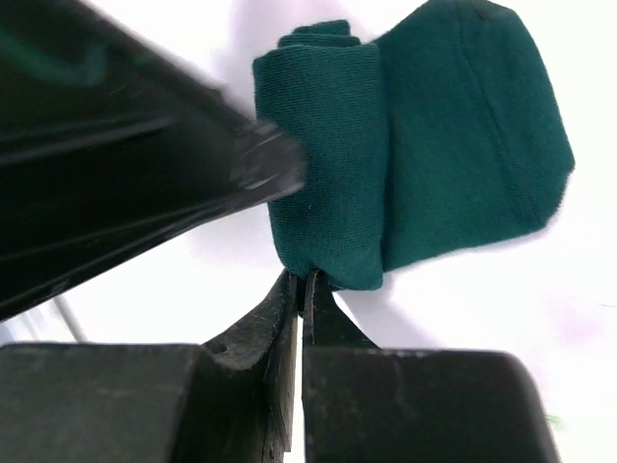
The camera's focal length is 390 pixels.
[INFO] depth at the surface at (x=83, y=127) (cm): 6.7
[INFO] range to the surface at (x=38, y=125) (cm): 6.4
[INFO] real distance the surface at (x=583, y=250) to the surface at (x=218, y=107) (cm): 12.0
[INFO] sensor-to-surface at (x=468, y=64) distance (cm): 12.1
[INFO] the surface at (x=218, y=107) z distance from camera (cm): 7.8
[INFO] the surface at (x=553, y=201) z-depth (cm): 12.0
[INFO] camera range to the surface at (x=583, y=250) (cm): 12.2
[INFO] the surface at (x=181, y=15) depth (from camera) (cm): 18.0
